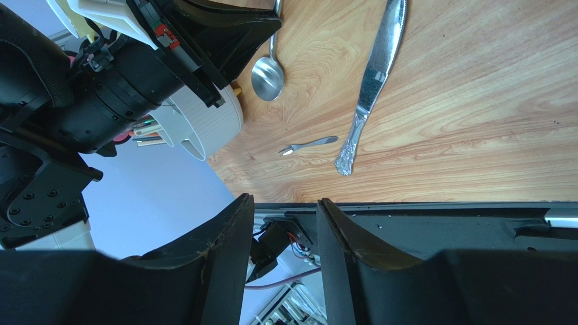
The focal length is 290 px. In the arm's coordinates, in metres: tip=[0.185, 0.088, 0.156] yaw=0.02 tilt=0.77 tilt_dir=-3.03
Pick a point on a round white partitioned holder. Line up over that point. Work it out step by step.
Round white partitioned holder: at (212, 125)
Where the gripper would land: (425, 65)
Error right in the picture ≈ -0.219 m
Error up in the picture ≈ -0.169 m
Picture right, in the arm's axes = (cos(yaw), sin(yaw)) = (cos(0.02), sin(0.02)) = (1.000, 0.020)
Picture up, in the arm's axes = (-sin(yaw), cos(yaw)) = (-0.020, 1.000)
Move = error right × picture right + error up × picture up = -0.219 × (1.000, 0.020) + (-0.169) × (-0.020, 1.000) = (-0.216, -0.173) m
Target = tip + move = (0.185, 0.088) + (-0.216, -0.173) = (-0.031, -0.085) m
Distance to move = √((-0.216)² + (-0.173)²) = 0.277 m
Lined up already (within 0.02 m)? 0.277 ≥ 0.02, so no
